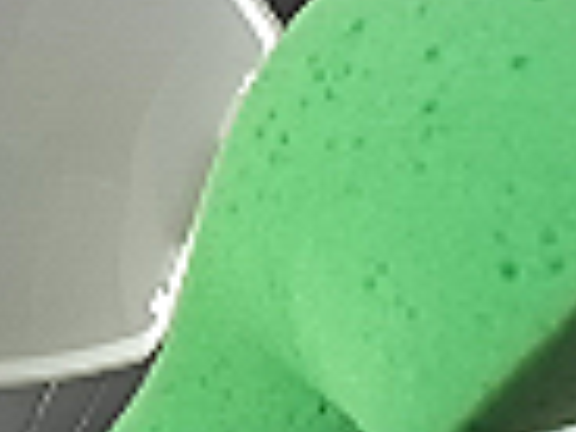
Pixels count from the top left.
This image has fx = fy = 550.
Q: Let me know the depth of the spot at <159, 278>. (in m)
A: 0.440 meters
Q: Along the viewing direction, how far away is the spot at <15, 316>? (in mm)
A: 396 millimeters
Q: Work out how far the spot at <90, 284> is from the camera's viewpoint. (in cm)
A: 41.9 centimeters
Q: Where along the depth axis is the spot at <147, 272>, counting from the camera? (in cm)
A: 43.5 centimeters
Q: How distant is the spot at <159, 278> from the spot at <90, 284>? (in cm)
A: 5.1 centimeters
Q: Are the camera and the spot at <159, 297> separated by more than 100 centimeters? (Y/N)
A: N
